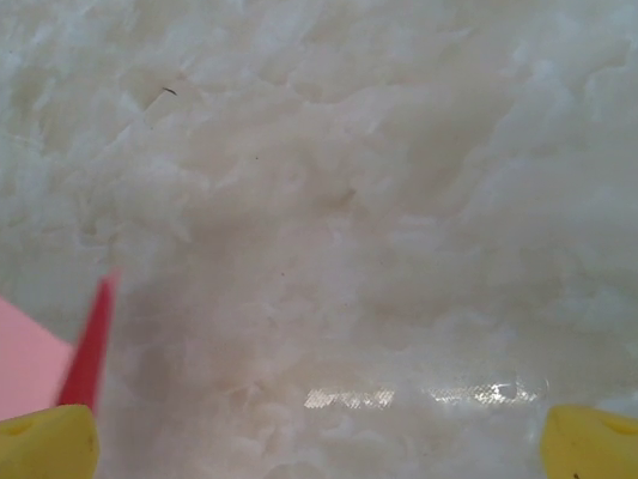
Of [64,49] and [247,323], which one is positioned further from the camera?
[64,49]

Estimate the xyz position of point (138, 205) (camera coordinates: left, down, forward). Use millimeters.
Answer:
(93, -17, 242)

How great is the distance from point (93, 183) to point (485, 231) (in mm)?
209

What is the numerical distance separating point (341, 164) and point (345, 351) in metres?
0.075

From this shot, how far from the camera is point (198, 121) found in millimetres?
238

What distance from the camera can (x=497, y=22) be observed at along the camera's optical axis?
0.182m

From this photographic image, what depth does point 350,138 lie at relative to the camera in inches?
7.76

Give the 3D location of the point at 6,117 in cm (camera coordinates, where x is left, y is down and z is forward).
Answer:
(21.3, -8.3, 31.9)

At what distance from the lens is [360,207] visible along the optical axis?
0.612 feet

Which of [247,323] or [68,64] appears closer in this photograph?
[247,323]

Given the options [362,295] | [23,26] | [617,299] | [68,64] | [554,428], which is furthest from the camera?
[23,26]

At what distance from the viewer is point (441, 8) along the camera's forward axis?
0.194 m

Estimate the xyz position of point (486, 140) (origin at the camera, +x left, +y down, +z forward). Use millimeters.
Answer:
(-61, -36, 172)

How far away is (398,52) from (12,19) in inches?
12.38

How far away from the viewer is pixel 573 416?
3.26 inches

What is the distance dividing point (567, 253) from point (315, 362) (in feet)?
0.314

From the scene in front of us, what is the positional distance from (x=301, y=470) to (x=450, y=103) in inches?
5.85

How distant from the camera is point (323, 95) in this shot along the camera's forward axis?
0.209m

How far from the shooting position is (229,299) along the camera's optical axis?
0.202m

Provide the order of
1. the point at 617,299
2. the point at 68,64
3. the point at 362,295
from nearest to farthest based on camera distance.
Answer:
the point at 617,299 → the point at 362,295 → the point at 68,64

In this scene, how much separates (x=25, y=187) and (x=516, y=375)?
0.292 m

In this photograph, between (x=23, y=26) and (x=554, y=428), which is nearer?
(x=554, y=428)

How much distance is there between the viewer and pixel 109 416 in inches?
8.45
